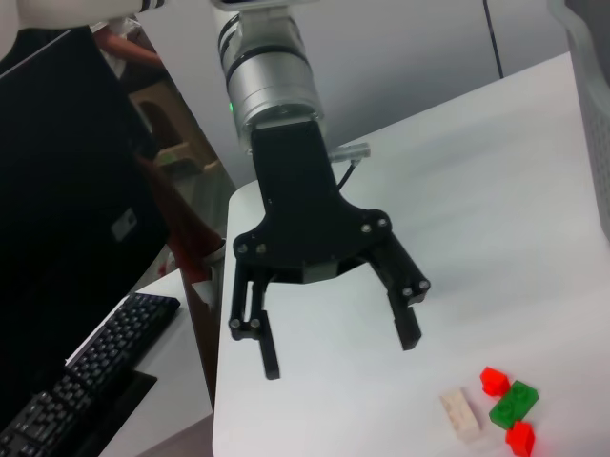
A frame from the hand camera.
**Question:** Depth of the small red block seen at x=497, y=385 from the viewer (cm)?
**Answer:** approximately 38.6 centimeters

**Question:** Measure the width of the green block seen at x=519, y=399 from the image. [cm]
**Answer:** approximately 1.7 centimeters

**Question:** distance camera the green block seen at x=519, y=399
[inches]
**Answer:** approximately 14.8 inches

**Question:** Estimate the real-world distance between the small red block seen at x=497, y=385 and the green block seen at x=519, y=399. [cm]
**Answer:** approximately 1.7 centimeters

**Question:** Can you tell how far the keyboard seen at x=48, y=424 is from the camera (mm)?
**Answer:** approximately 803 millimeters

